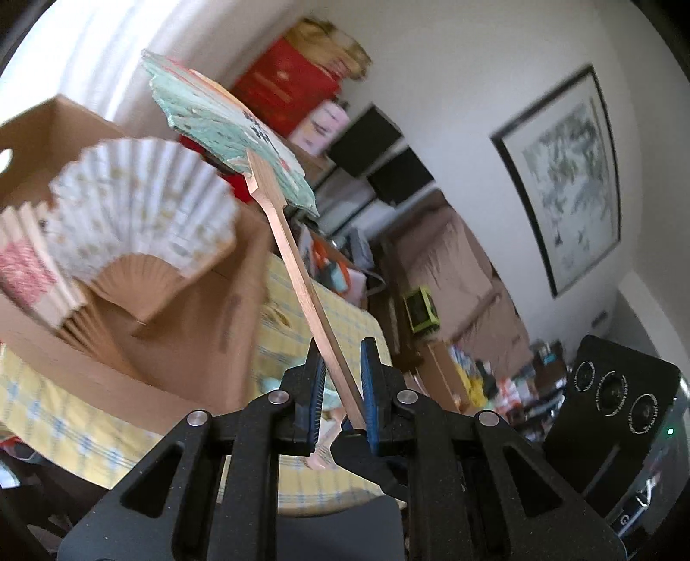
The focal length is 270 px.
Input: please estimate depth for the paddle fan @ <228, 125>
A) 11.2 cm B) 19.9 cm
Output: A
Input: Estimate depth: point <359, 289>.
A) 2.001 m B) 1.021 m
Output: B
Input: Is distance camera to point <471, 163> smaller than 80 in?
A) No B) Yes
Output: B
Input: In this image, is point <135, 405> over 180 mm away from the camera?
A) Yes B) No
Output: B
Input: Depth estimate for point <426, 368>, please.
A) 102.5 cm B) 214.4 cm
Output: A
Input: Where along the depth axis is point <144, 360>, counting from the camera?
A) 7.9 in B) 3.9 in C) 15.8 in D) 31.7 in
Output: A
